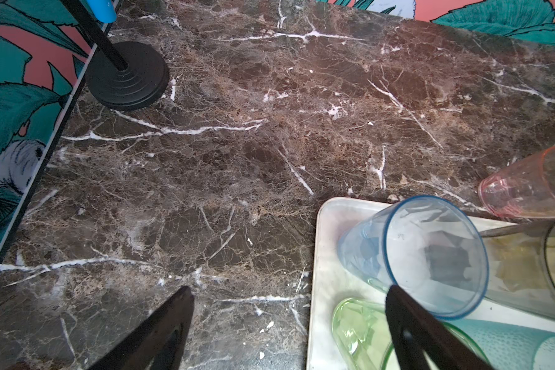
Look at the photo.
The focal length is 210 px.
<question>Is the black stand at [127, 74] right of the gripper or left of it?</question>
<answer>Left.</answer>
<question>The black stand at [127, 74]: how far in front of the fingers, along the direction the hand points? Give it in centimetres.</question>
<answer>27.9 cm.</answer>
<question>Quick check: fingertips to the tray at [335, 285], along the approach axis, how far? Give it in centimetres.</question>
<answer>12.1 cm.</answer>
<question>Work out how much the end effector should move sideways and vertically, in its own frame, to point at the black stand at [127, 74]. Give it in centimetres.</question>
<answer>Left by 23.8 cm, up by 7.7 cm.</answer>
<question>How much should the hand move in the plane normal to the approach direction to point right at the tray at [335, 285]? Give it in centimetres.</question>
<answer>Right by 6.2 cm, down by 15.1 cm.</answer>
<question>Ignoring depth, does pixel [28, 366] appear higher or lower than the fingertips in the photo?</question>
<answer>Lower.</answer>
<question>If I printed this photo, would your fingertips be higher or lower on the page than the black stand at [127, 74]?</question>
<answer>Lower.</answer>
